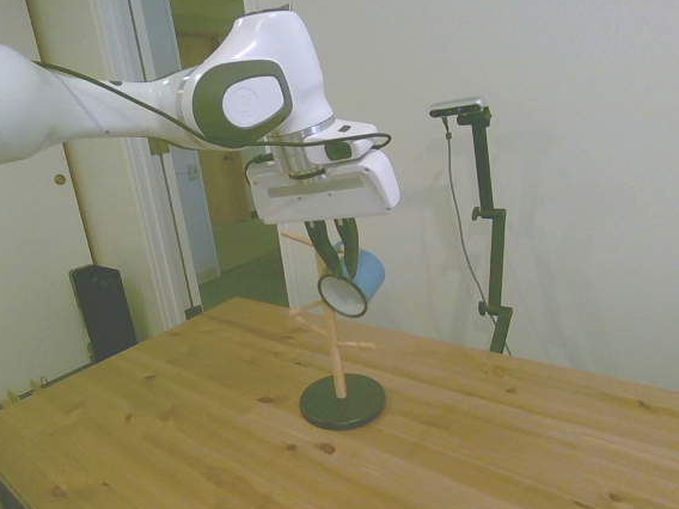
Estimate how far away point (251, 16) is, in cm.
49.6
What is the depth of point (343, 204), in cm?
58.9
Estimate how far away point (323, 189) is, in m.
0.591
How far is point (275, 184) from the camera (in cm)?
62.3
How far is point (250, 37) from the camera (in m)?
0.493
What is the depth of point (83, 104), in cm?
49.6
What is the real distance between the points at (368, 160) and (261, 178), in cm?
15.8
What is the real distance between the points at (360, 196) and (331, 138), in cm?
8.1
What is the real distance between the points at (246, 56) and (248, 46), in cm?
1.3
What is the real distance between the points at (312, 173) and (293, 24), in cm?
16.7
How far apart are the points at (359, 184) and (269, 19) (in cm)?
20.6
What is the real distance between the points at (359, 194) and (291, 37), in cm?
19.2
